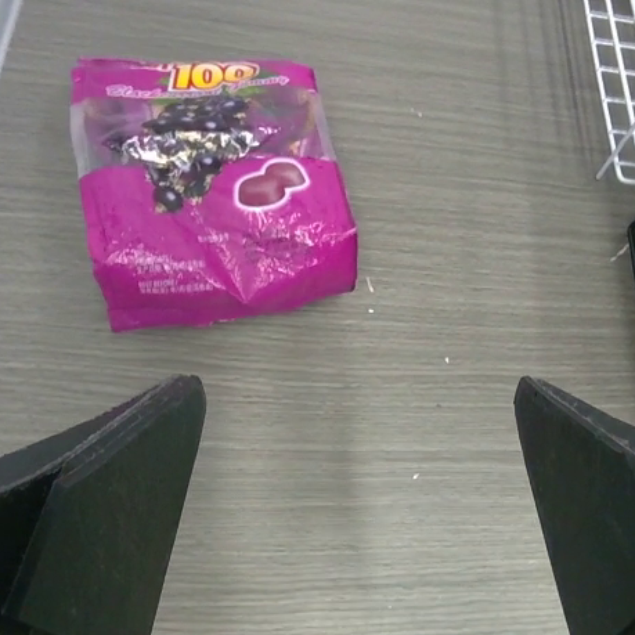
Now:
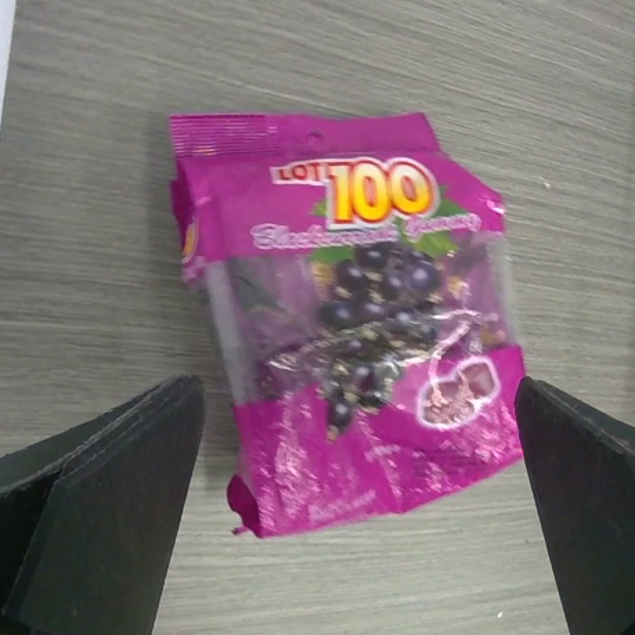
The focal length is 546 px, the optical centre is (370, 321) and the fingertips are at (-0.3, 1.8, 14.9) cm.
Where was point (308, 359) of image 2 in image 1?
[134, 148]
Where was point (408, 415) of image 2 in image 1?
[226, 201]
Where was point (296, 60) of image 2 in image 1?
[196, 51]
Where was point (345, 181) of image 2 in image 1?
[187, 70]
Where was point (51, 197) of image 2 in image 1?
[17, 138]
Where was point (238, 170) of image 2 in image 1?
[104, 62]
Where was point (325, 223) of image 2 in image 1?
[166, 88]
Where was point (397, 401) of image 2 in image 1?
[217, 191]
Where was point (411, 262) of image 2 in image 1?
[225, 99]
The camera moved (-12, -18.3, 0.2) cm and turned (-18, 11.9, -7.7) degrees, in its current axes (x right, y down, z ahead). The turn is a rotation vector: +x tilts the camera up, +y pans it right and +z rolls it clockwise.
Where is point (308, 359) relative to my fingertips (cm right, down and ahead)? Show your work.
In image 1: (134, 148)
Lens distortion: small
Corrected for the turn = (134, 148) rotated by (18, -11.9, 7.7) degrees = (-34, -166)
Disparity in y = -166 − 359 = -525 px
Pixels from centre = -166 − 321 = -487 px
Depth = (focal length × move down − pixels from centre × move ahead) ÷ disparity = (546 × (-18.3) − (-487) × 0.2) ÷ (-525) = (-9991.8 − (-97.4)) ÷ (-525) = -9894.4 ÷ (-525) = 18.8 cm
Right of the camera = (x − centre x) × depth ÷ focal length = (308 − 370) × 18.8 ÷ 546 = -2.1 cm
Down from the camera = (y − centre y) × depth ÷ focal length = (359 − 321) × 18.8 ÷ 546 = 1.3 cm
Offset = (right, down, depth) − fingertips = (-2.1, 1.3, 18.8) − (-0.3, 1.8, 14.9) = (-1.8, -0.5, 3.9) cm
Between the fingers? no
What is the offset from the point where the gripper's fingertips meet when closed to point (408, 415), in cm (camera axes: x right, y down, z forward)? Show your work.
In image 1: (226, 201)
Lens distortion: small
Corrected for the turn = (226, 201) rotated by (18, -11.9, 7.7) degrees = (98, -53)
Disparity in y = -53 − 415 = -468 px
Pixels from centre = -53 − 321 = -374 px
Depth = (focal length × move down − pixels from centre × move ahead) ÷ disparity = (546 × (-18.3) − (-374) × 0.2) ÷ (-468) = (-9991.8 − (-74.8)) ÷ (-468) = -9917 ÷ (-468) = 21.2 cm
Right of the camera = (x − centre x) × depth ÷ focal length = (408 − 370) × 21.2 ÷ 546 = 1.5 cm
Down from the camera = (y − centre y) × depth ÷ focal length = (415 − 321) × 21.2 ÷ 546 = 3.6 cm
Offset = (right, down, depth) − fingertips = (1.5, 3.6, 21.2) − (-0.3, 1.8, 14.9) = (1.8, 1.8, 6.3) cm
Between the fingers? no
